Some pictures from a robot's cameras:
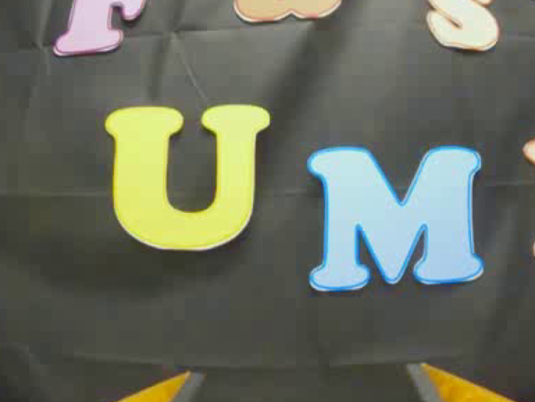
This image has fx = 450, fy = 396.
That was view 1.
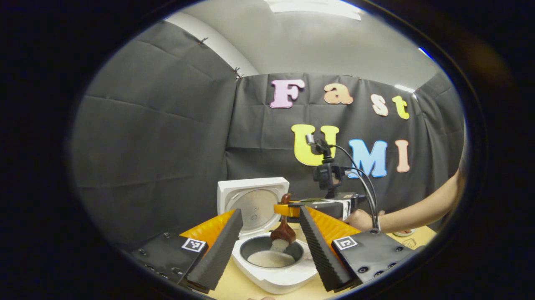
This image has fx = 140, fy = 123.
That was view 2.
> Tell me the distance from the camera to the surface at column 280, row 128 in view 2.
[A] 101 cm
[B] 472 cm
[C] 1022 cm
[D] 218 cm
[A] 101 cm
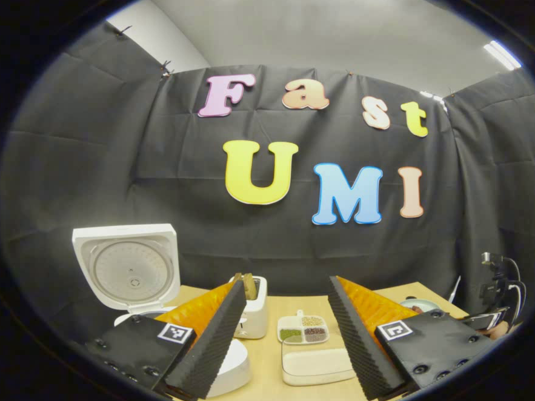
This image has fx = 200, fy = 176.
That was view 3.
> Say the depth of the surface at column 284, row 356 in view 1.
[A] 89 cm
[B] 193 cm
[A] 89 cm
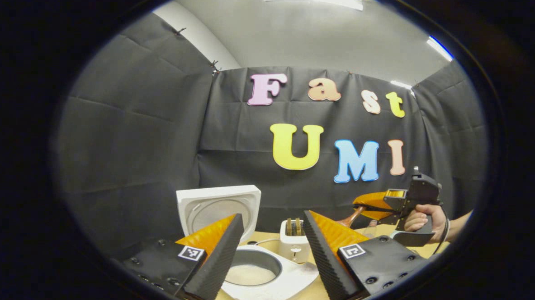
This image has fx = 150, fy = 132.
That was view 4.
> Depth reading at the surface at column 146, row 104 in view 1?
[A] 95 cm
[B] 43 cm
[A] 95 cm
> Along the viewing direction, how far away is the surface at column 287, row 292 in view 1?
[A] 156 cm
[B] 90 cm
[B] 90 cm
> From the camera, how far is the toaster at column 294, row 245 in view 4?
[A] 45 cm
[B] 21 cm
[A] 45 cm
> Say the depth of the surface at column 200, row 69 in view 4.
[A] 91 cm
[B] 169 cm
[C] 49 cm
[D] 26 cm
[A] 91 cm
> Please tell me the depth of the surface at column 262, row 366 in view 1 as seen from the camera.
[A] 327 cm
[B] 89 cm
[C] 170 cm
[B] 89 cm
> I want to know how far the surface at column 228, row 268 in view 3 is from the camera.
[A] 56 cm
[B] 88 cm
[B] 88 cm
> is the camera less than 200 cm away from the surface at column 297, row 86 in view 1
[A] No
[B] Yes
[B] Yes
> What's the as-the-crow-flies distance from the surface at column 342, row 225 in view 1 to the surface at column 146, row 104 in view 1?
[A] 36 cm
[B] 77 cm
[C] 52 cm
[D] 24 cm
[C] 52 cm
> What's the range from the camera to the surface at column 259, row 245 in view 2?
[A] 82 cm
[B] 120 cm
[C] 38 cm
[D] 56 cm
[C] 38 cm
